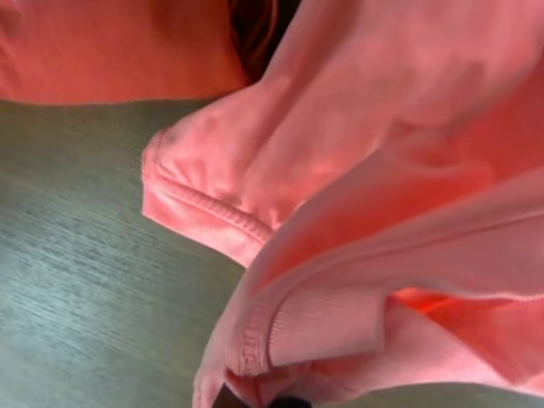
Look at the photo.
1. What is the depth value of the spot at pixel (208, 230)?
That's 0.240 m.
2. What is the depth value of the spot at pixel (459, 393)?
That's 0.239 m.
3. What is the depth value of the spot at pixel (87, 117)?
That's 0.263 m.
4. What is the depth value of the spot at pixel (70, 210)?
That's 0.278 m.
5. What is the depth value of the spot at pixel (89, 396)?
That's 0.304 m.
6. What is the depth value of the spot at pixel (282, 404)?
That's 0.076 m.
